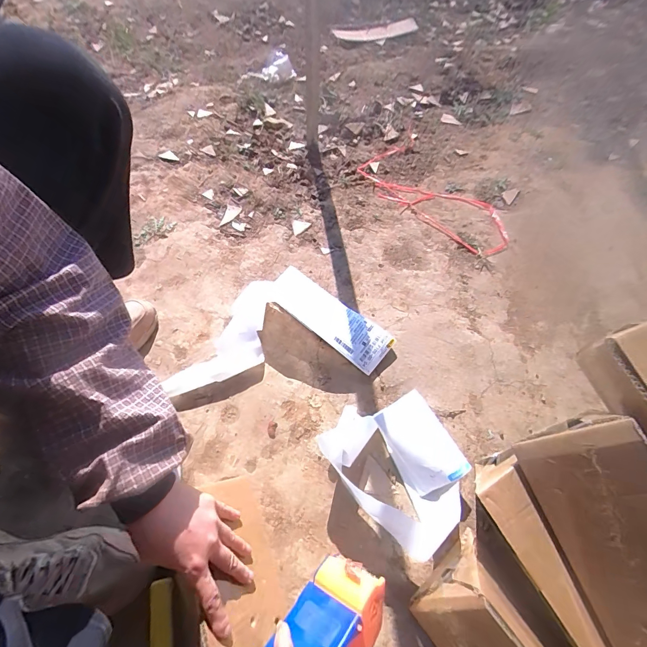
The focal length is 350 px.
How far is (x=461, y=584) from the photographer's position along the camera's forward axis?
0.401 metres

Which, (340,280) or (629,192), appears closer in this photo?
(340,280)

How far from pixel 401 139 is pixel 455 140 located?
0.468 ft

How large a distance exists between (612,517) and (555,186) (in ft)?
2.292

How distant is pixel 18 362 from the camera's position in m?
0.291

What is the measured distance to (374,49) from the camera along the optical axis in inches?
48.80

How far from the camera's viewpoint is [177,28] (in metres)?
1.359

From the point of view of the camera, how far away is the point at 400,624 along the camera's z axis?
451 mm

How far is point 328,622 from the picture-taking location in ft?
0.943

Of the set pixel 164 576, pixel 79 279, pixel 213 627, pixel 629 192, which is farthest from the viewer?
pixel 629 192

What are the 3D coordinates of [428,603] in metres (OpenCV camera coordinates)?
(0.126, 0.335, 0.418)

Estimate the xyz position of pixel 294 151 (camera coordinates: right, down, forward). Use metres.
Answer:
(-0.078, -0.469, 0.953)

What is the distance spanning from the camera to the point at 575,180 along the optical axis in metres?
0.770

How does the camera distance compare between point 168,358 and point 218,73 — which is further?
point 218,73

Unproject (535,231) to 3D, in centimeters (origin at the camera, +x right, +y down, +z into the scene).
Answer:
(43.7, -18.8, 71.8)

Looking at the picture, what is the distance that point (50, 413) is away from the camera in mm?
303

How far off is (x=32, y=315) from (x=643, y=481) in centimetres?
55.0

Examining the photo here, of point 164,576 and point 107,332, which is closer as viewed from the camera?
point 107,332

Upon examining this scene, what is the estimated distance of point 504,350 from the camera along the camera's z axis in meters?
0.597

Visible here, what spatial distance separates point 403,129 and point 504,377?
76.2 cm

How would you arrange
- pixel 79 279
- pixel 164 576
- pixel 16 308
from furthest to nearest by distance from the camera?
pixel 164 576, pixel 79 279, pixel 16 308

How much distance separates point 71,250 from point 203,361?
1.033 feet

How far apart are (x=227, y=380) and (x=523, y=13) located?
6.905 feet
